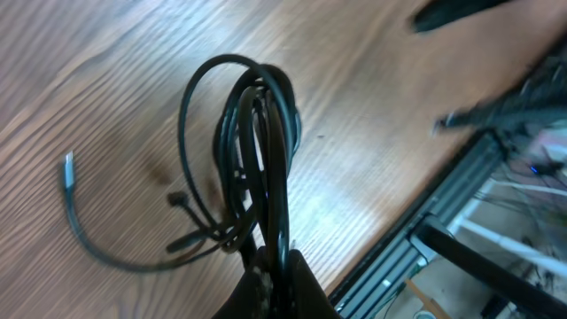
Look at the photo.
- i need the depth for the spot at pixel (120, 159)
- 26 centimeters
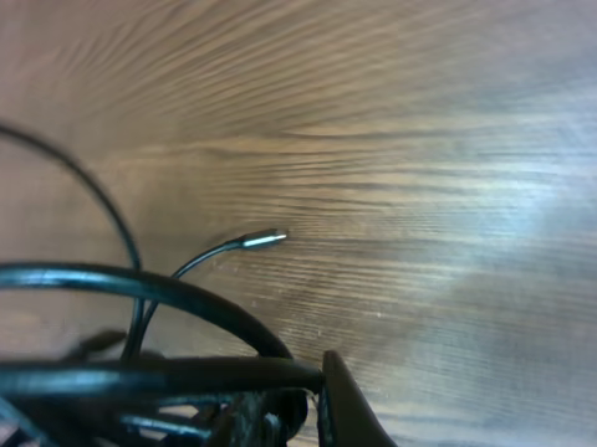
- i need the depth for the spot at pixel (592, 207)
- 18 centimeters
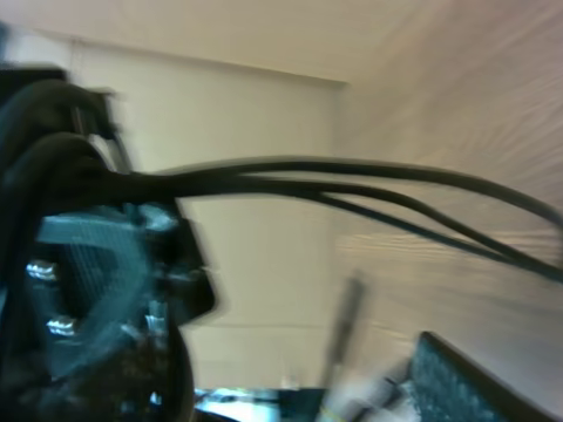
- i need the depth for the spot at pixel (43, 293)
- 13 centimeters
